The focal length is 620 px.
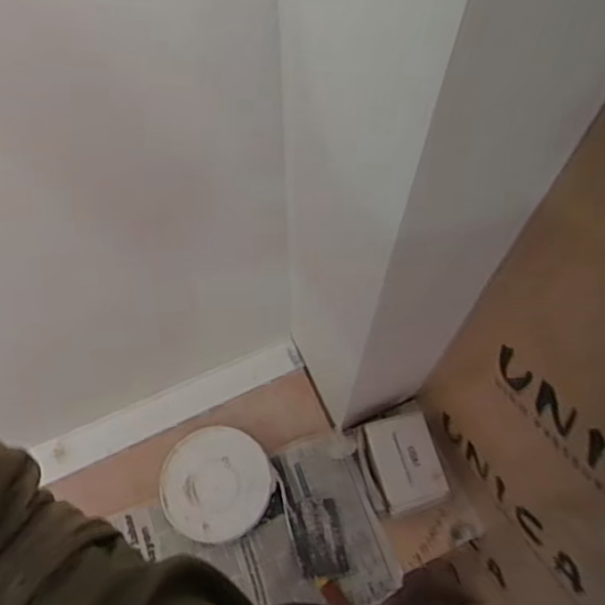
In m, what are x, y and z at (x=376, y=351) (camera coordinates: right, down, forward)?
(0.121, 0.080, 1.002)

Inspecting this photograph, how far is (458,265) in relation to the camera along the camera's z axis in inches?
27.33

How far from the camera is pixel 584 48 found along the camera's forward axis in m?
0.430

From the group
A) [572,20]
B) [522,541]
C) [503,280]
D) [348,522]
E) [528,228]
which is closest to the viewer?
[572,20]

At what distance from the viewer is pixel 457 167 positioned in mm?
684

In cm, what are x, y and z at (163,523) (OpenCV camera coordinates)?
(-21.7, 34.5, 96.1)

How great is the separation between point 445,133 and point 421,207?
0.091m

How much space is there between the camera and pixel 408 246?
795 millimetres

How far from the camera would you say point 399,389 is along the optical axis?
1005 mm

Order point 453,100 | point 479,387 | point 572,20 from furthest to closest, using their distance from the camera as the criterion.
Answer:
point 479,387 → point 453,100 → point 572,20

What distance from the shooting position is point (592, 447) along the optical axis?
1.901 feet

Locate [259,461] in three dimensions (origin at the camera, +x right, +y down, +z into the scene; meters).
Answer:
(-0.068, 0.252, 0.977)

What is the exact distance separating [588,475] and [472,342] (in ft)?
0.635

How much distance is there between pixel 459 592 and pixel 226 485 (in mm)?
719

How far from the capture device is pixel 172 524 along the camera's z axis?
3.137ft

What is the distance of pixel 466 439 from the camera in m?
0.896

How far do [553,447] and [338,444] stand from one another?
1.359ft

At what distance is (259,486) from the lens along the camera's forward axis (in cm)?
97.1

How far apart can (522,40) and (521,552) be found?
0.685 m

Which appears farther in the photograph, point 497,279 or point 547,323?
point 497,279

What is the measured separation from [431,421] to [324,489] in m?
0.204

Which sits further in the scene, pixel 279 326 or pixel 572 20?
pixel 279 326
